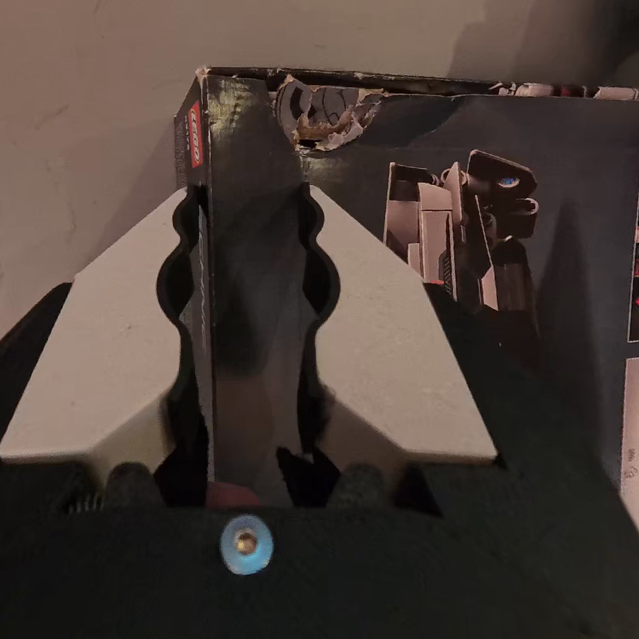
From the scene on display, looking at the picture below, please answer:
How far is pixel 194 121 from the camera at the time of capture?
0.13m

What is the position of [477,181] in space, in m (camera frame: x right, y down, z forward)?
(0.059, -0.054, 0.172)

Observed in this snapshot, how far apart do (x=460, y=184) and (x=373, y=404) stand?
124 mm

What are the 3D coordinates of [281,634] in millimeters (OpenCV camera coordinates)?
(-4, 30, 49)

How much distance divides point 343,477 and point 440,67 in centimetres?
23.4

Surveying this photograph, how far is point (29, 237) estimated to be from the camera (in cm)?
16.4

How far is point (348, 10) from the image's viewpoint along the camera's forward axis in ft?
0.65

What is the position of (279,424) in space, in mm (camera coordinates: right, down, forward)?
(-15, 34, 157)

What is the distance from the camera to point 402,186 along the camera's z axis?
0.522 feet

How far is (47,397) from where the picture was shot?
0.07 meters

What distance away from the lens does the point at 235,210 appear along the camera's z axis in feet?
0.44

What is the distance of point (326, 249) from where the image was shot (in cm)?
10.3

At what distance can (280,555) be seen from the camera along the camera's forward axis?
0.05 metres

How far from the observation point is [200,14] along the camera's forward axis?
169 millimetres
